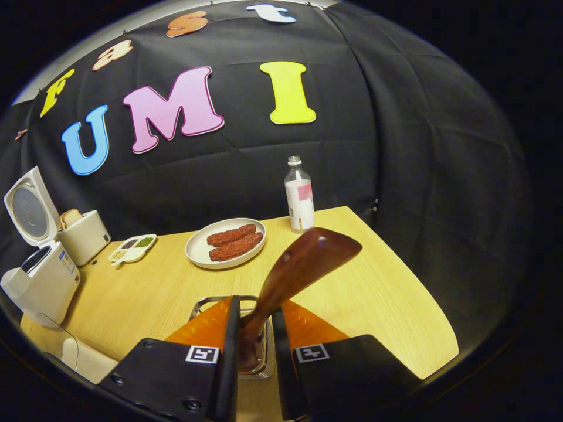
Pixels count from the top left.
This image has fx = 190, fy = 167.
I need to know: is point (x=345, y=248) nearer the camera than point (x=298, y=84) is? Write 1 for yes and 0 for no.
1
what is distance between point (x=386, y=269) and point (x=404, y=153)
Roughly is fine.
52 cm
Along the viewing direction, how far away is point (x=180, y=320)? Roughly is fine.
21 cm
